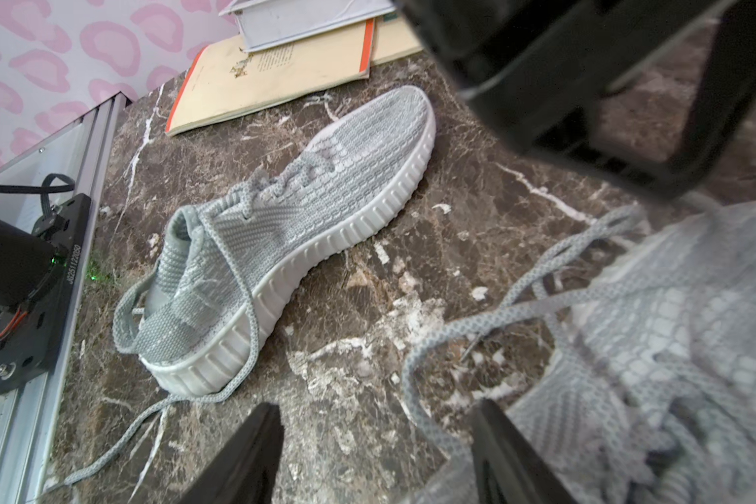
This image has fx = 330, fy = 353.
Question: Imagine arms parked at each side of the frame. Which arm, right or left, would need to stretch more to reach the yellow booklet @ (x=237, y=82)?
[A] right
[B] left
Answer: A

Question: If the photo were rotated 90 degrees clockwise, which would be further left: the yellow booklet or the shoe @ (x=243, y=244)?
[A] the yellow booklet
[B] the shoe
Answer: B

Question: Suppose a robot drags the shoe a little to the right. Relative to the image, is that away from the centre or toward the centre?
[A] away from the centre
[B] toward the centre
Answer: B

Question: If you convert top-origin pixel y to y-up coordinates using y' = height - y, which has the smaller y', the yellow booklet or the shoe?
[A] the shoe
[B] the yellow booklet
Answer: A

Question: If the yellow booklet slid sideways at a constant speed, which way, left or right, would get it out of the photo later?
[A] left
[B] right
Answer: B

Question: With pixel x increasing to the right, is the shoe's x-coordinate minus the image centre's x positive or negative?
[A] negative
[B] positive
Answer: A

